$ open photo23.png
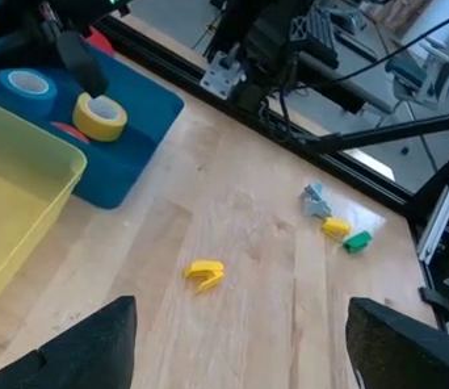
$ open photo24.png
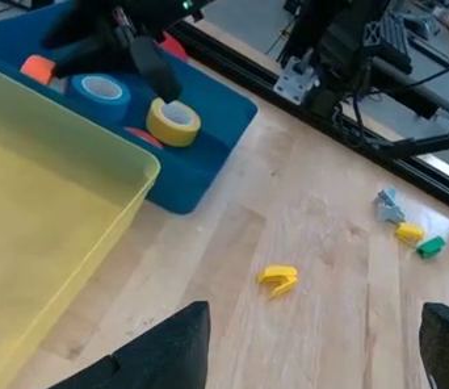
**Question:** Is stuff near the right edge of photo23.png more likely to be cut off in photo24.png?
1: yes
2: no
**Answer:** 1

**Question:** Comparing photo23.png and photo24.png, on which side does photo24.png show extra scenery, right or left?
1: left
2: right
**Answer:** 1

